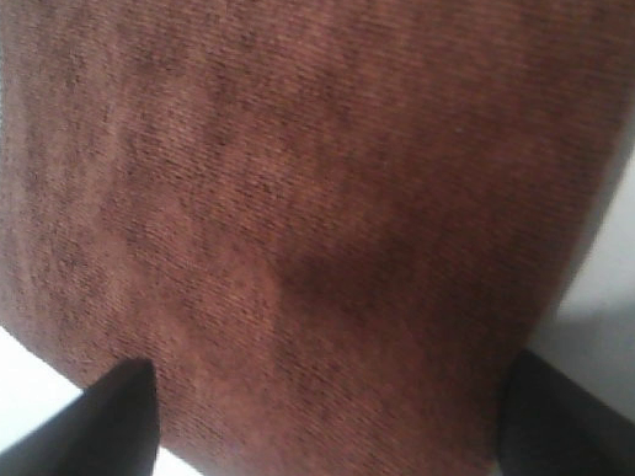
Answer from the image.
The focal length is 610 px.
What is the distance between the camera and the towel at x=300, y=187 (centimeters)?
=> 13.2cm from the camera.
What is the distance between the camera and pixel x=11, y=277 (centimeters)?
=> 21.3cm from the camera.
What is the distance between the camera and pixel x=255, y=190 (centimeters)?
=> 13.9cm from the camera.
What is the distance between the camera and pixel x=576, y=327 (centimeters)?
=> 11.6cm from the camera.
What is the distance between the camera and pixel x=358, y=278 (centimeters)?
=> 12.9cm from the camera.
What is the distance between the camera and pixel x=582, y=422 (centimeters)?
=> 8.8cm from the camera.
